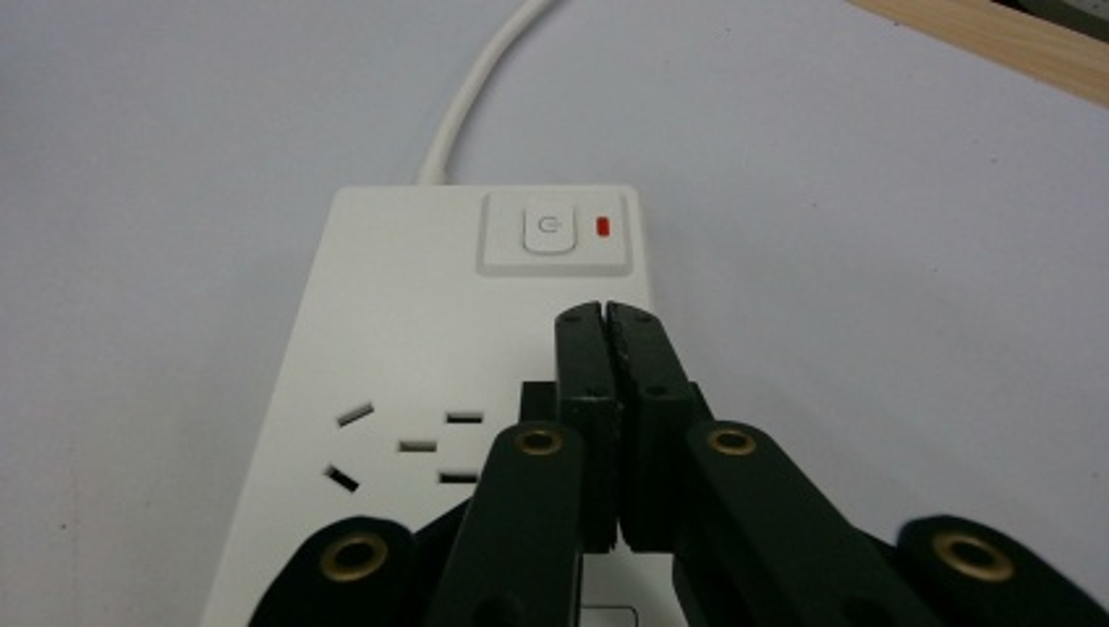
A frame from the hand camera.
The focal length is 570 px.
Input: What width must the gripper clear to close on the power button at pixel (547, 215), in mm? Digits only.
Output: 13
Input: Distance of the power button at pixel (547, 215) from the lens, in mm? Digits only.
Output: 147
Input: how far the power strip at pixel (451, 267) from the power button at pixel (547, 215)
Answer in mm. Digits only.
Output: 28
